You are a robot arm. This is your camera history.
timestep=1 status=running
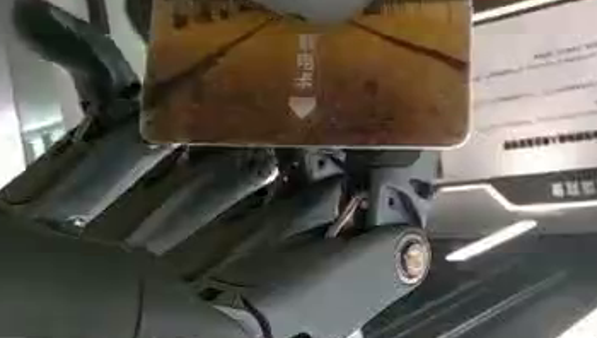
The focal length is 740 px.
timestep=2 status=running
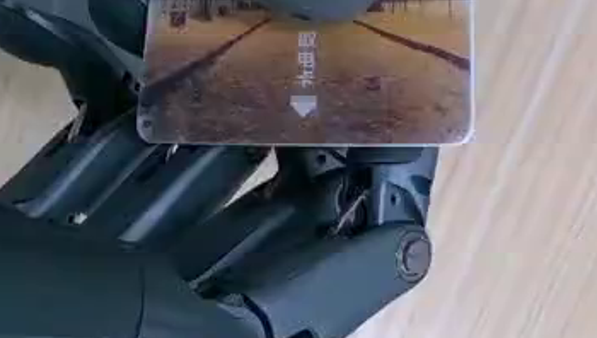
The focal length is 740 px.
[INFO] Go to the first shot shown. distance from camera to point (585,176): 15.4 feet
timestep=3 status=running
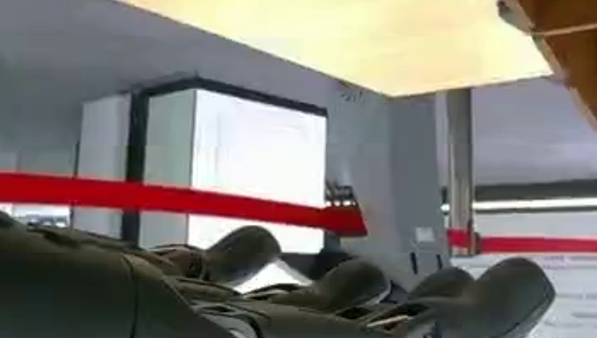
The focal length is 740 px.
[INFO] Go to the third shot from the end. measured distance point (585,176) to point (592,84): 2.0 feet
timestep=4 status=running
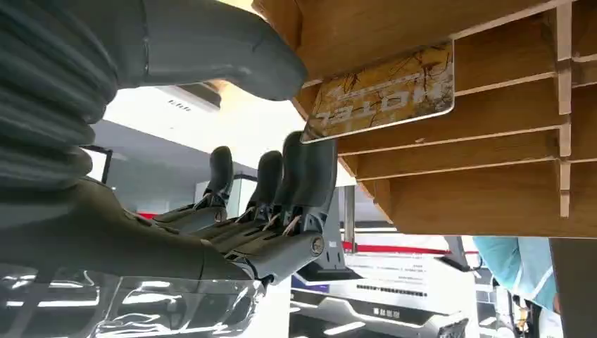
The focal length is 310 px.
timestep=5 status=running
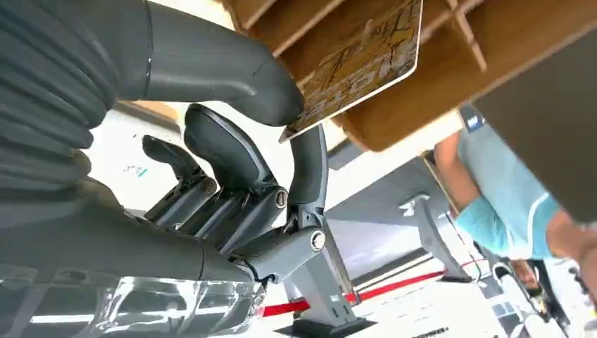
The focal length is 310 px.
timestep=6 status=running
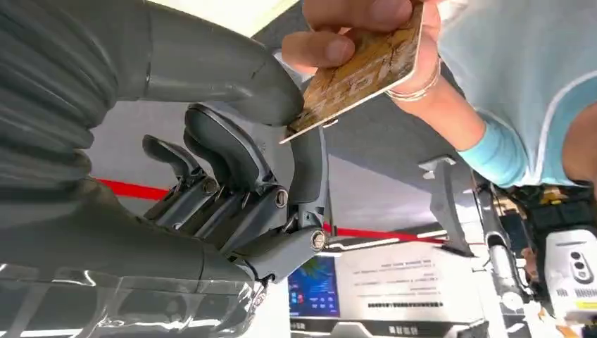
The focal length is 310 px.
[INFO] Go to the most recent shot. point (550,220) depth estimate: 3.8 feet
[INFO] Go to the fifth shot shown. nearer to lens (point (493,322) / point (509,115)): point (509,115)
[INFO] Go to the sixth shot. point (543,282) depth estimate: 3.7 feet
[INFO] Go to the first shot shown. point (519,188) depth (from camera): 16.2 feet
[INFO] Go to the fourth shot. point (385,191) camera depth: 0.7 feet
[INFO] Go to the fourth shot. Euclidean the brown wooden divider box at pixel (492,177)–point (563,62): 0.3 feet
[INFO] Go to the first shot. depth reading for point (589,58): 15.4 feet
